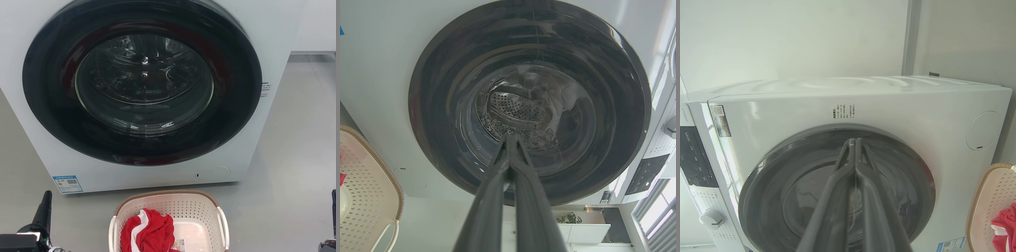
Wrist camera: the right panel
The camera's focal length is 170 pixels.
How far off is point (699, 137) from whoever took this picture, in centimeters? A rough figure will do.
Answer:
Somewhere near 41 centimeters.
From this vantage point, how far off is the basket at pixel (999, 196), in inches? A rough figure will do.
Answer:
It's 15 inches away.
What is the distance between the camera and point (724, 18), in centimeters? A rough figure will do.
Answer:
It's 78 centimeters away.
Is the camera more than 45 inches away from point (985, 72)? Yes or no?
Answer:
No
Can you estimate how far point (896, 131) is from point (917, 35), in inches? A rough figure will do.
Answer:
Straight line: 28 inches.
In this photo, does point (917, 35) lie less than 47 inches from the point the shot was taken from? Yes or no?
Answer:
Yes
